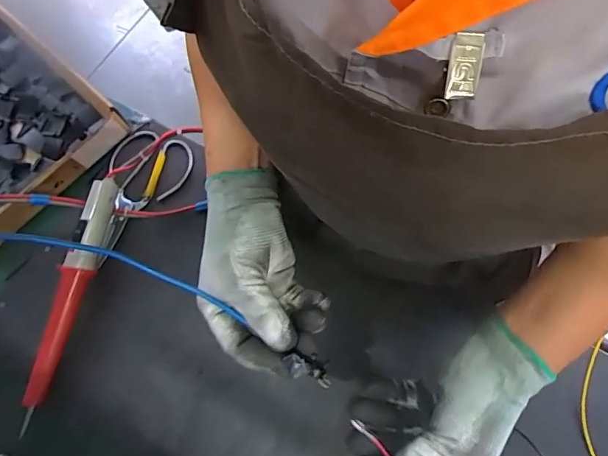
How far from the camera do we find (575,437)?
0.49 m

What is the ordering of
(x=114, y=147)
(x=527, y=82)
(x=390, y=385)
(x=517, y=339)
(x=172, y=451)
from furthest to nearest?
(x=114, y=147) > (x=172, y=451) > (x=390, y=385) > (x=517, y=339) > (x=527, y=82)

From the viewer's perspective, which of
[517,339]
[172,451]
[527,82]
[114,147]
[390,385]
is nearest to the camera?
[527,82]

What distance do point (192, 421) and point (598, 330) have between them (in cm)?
42.6

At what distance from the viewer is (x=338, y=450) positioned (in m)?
0.53

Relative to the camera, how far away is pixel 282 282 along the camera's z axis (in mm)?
395

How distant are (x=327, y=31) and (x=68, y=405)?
538 millimetres

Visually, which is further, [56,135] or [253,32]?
[56,135]

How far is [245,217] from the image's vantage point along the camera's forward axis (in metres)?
0.36

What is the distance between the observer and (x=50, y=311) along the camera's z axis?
1.841 feet

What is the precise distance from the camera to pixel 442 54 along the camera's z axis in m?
0.15

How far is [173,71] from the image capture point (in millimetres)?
1704

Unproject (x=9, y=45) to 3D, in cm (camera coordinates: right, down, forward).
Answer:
(-45.2, -28.7, 70.1)

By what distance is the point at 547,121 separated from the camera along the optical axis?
154 mm

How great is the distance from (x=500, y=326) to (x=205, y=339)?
353mm

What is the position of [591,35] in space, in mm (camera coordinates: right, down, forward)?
(98, -65, 136)

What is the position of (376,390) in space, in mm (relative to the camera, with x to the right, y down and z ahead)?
(65, 137, 399)

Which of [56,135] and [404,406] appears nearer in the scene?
[404,406]

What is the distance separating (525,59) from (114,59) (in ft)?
6.12

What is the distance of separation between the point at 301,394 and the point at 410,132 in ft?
1.49

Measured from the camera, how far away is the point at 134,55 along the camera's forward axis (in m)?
1.72

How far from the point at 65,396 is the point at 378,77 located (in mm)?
539

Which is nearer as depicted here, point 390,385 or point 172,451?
point 390,385
